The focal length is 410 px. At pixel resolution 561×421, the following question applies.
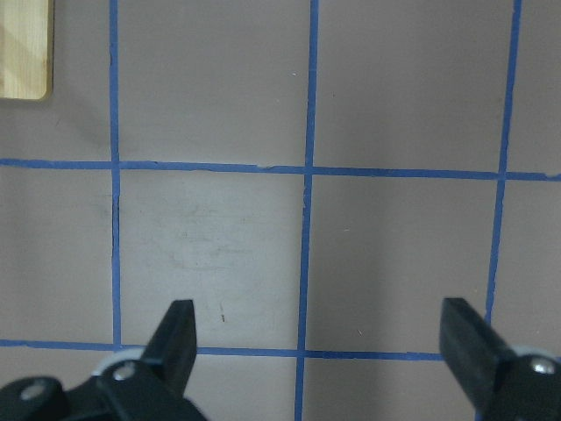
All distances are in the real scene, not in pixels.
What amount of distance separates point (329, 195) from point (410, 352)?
226 mm

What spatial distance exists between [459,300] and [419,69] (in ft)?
1.42

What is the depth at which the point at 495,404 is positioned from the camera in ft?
0.29

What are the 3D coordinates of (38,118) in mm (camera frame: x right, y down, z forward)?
(-303, -116, 503)

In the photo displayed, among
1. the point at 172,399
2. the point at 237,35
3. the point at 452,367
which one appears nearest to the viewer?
the point at 172,399

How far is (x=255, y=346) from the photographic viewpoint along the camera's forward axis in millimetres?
518

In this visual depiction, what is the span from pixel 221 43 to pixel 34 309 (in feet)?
1.34

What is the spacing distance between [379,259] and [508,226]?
6.55 inches

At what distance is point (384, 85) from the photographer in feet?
1.64

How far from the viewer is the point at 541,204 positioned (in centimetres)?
50.8

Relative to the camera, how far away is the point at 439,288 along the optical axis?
20.22 inches

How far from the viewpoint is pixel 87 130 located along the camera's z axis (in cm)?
50.3

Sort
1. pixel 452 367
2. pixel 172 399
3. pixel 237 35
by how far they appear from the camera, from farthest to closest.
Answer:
pixel 237 35 → pixel 452 367 → pixel 172 399

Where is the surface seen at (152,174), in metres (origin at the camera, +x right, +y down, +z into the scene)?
(-0.162, -0.046, 0.507)

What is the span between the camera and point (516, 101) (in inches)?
19.73

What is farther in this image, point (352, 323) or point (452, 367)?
point (352, 323)

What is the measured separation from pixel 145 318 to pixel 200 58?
1.091 ft

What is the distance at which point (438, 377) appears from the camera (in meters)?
0.52

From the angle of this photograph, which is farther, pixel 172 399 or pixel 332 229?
pixel 332 229

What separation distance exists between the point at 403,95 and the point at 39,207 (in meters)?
0.47

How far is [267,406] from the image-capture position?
0.52 meters

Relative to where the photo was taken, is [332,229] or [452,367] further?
[332,229]

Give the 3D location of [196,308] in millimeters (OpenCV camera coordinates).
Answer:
(-109, 122, 516)
